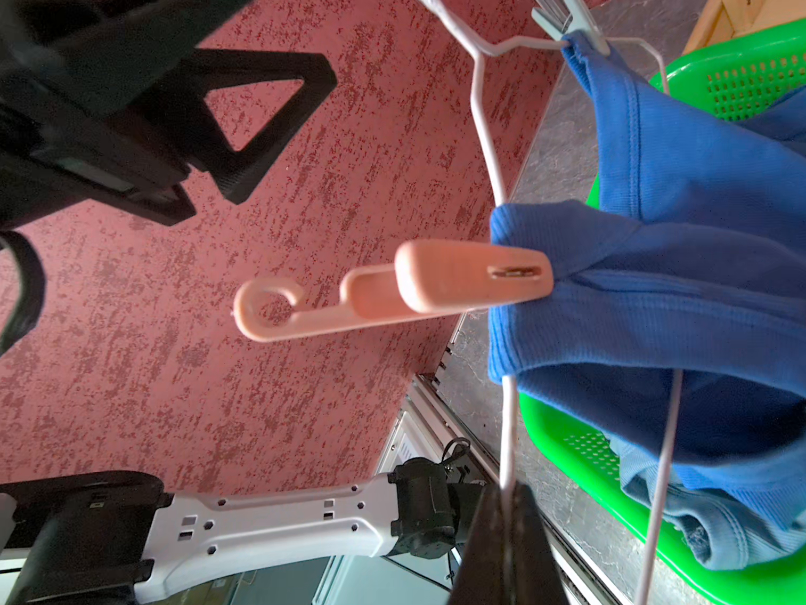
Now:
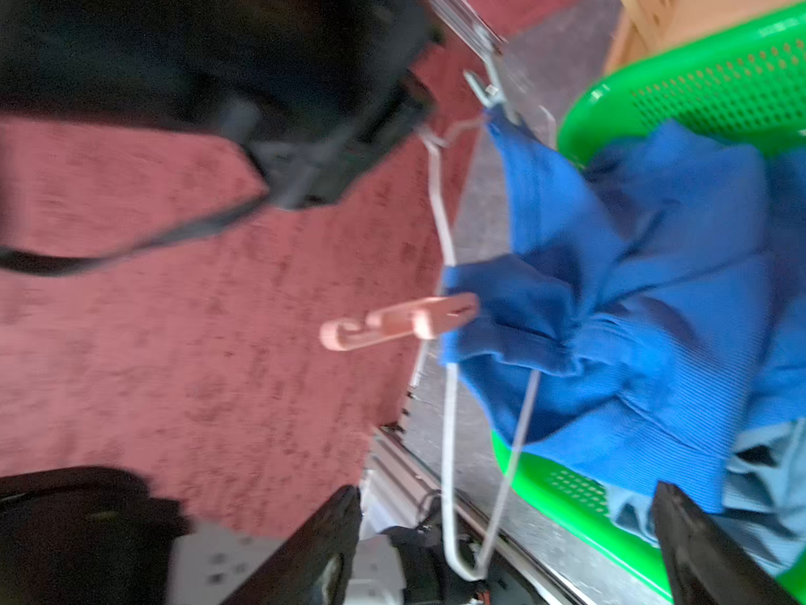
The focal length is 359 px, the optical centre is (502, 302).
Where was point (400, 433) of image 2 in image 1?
[435, 384]
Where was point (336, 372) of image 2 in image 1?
hidden
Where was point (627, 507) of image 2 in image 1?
[637, 478]
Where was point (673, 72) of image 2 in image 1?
[755, 58]
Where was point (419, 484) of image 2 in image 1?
[447, 430]
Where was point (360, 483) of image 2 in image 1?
[395, 422]
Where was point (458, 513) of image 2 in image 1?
[478, 461]
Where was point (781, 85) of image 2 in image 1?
out of view
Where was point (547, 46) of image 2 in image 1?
[628, 20]
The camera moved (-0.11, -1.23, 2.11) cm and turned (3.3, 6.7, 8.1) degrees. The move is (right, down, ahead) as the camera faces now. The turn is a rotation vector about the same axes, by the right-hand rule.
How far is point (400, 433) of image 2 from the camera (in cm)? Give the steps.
Match in image 1: (435, 384)
Lens distortion: small, but non-square pixels can throw off triangulation
Estimated depth ≈ 65.6 cm
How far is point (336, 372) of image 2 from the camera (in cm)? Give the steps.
Match in image 1: hidden, so can't triangulate
Estimated depth ≈ 61.2 cm
